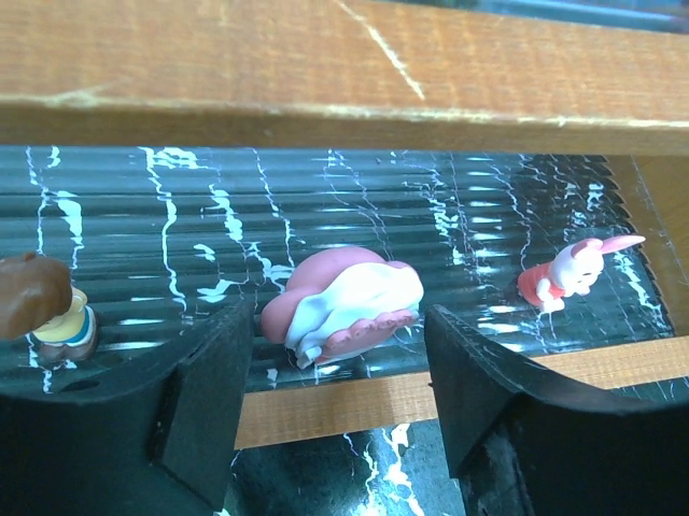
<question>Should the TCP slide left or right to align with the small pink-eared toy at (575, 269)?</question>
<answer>Right.</answer>
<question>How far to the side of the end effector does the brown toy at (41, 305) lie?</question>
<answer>Left: 85 millimeters.</answer>
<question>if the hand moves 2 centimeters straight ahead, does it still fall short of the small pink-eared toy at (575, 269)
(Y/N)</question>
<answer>Y.</answer>
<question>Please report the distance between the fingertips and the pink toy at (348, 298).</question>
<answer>22 millimeters.</answer>
